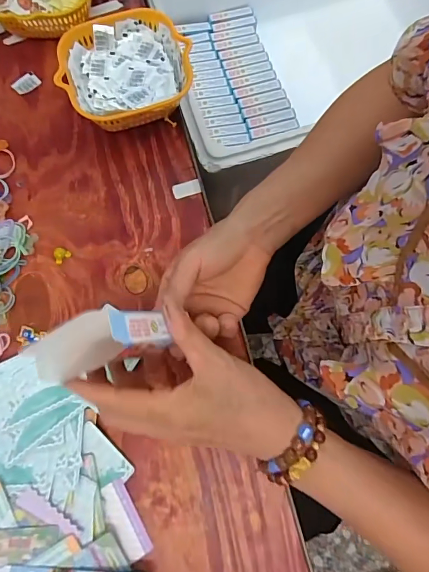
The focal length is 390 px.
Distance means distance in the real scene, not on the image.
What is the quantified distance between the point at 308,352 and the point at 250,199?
0.602ft

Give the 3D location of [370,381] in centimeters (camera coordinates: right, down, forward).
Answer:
(10.2, 6.0, 28.2)

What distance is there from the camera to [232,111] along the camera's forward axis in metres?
0.700

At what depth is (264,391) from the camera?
281mm

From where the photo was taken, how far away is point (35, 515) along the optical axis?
35.8 cm

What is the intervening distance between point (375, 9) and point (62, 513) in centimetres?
100.6

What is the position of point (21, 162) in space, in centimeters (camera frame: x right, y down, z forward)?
(-23.0, -14.7, 43.5)

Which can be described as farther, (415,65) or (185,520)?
(185,520)

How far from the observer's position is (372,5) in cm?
77.9

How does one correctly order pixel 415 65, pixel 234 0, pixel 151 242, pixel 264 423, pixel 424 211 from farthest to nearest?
pixel 234 0 > pixel 151 242 > pixel 415 65 > pixel 264 423 > pixel 424 211

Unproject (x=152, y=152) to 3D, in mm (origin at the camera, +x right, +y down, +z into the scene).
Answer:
(-73, -159, 442)

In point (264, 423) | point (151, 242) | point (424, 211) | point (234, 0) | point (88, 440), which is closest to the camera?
point (424, 211)

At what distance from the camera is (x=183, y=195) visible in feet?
1.430

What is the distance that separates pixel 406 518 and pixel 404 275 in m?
0.154

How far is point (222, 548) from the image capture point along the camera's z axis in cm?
38.1

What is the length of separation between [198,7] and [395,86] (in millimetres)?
553

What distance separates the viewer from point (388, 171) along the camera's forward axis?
249 mm

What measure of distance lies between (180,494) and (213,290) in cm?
18.7

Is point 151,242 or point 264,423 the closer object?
point 264,423

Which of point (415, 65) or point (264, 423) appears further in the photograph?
point (415, 65)

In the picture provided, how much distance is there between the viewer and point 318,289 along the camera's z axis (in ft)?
1.409

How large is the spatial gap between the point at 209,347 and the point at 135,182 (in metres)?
0.238

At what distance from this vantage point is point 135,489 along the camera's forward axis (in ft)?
1.263
